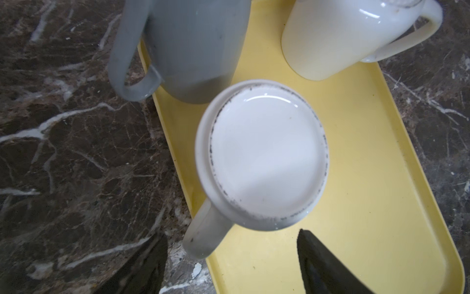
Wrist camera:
Q1. Which direction, left or right from the camera's perspective, does the handle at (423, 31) travel if someone pushes it directly away from the white mug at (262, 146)?
[A] left
[B] right
A1. B

Q2. Switching this landscape shot to portrait by rotating it 90 degrees to the left, is the handle above or below the white mug?
[A] above
[B] below
A2. A

Q3. With equal real widths, which would appear wider in the image: the handle or the white mug?
[A] the handle
[B] the white mug
A3. B

Q4. If the handle and the white mug were slid sideways until both sat on one line of sight from the camera, which would block the view of the other, the handle or the white mug?
[A] the handle
[B] the white mug
A4. B

